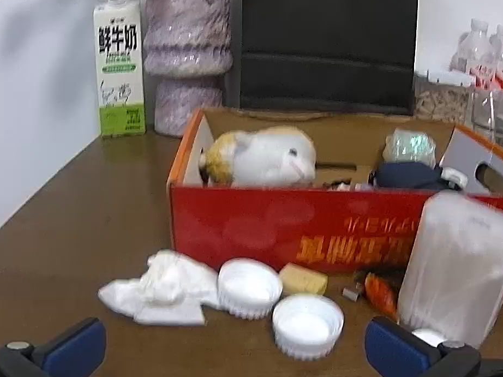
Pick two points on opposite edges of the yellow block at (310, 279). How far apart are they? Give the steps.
Real size ≈ 3.2 cm
Edges: (281, 279), (328, 279)
Size in pixels = 328 − 281 = 47 px
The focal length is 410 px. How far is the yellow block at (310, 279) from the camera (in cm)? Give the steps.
Depth = focal length × real size ÷ size in pixels = 410 × 3.2 ÷ 47 = 27.9 cm
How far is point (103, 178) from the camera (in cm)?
46.2
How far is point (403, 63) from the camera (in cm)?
52.7
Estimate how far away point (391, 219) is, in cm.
26.8
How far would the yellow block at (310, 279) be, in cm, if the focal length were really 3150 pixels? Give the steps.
Depth = focal length × real size ÷ size in pixels = 3150 × 3.2 ÷ 47 = 214.5 cm
